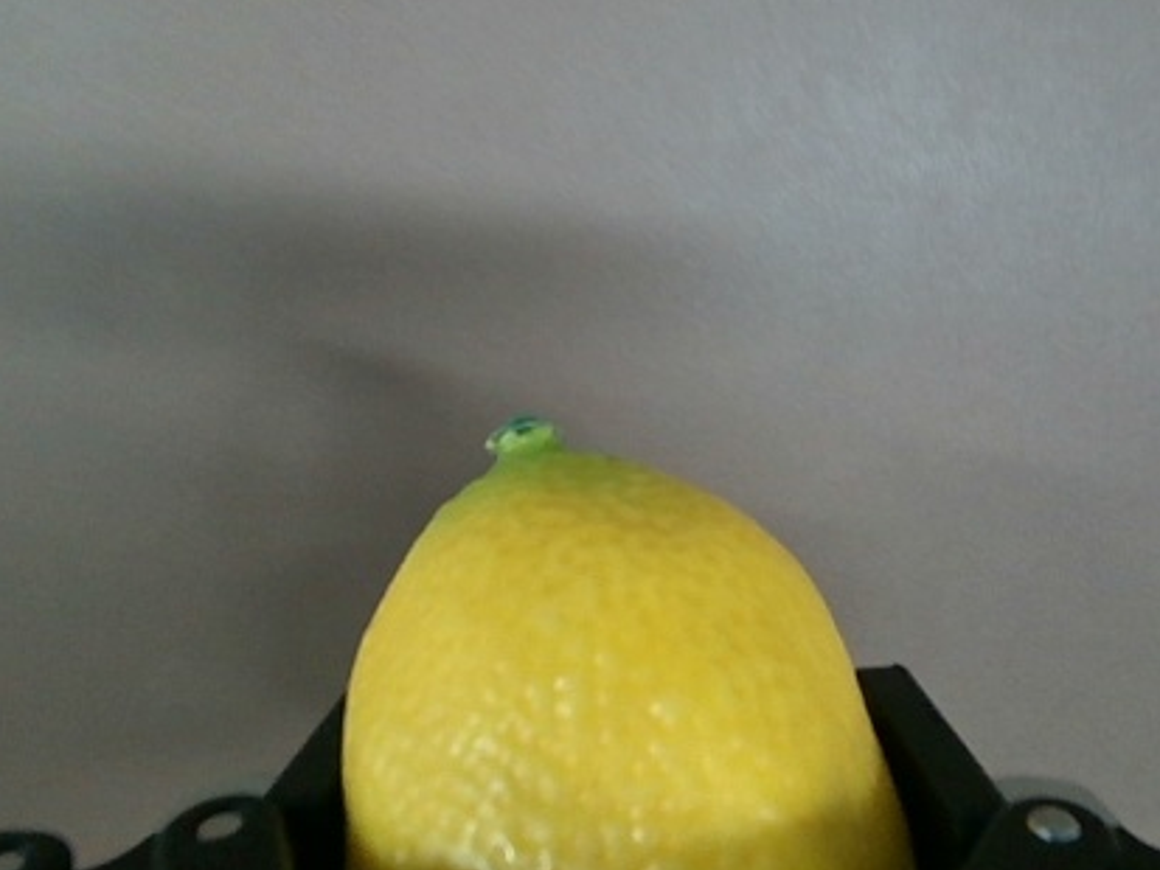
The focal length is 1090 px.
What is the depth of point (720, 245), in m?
0.225
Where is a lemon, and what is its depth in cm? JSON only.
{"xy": [613, 764], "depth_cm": 10.1}
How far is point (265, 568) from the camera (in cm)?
22.6
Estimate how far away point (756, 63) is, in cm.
22.1
